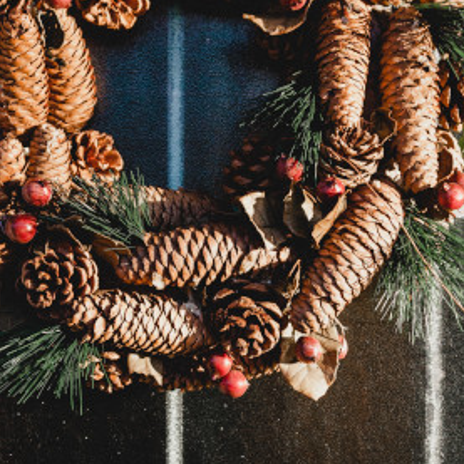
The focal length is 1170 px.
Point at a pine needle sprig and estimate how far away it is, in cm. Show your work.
Position in the image: (431, 275)
Edges: (394, 324), (461, 235)
Apparent span = sqrt((461 - 394)^2 + (324 - 235)^2) = 111 px
Physical span: about 6.4 cm
Depth = focal length * physical span / apparent span = 1170 * 6.4 / 111 = 67.5 cm
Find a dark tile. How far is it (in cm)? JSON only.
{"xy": [314, 451], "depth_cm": 73.9}
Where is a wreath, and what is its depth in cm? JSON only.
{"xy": [299, 141], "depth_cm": 63.1}
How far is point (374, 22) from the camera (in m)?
0.646
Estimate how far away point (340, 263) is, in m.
0.627
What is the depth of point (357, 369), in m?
0.739
